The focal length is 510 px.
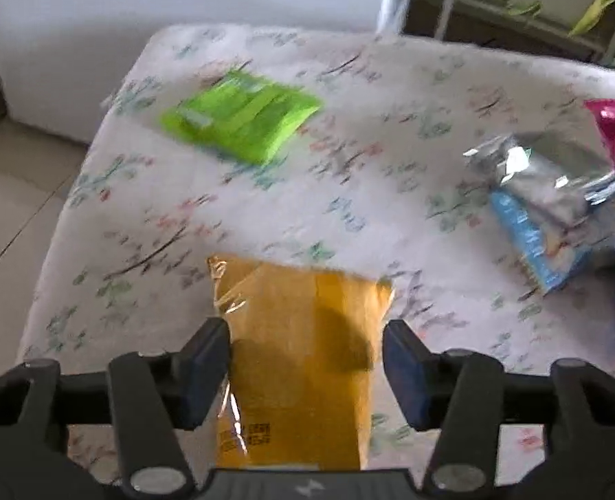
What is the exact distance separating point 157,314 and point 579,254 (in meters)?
0.21

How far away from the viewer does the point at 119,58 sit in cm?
51.6

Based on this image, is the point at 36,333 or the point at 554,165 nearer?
the point at 36,333

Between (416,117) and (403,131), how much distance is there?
0.067 feet

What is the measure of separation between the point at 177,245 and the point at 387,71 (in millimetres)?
222

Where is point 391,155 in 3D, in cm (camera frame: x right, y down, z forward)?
(5.1, -5.6, 30.3)

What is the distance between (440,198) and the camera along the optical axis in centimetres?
28.2

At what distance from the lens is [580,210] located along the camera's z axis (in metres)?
0.24

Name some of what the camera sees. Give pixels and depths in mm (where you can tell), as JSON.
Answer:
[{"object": "yellow packet", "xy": [307, 317]}, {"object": "tablecloth", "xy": [383, 76], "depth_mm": 366}]

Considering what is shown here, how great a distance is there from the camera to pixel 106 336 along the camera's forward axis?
0.683ft

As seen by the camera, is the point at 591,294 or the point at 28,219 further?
the point at 28,219

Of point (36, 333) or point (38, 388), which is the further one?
point (36, 333)

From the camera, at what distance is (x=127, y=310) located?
8.56 inches

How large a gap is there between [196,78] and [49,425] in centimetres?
30.4

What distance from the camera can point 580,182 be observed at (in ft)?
0.78

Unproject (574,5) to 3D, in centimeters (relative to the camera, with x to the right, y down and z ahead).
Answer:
(36.8, -32.8, 57.5)

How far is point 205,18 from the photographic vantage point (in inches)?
17.60

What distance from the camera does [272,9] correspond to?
1.382 ft
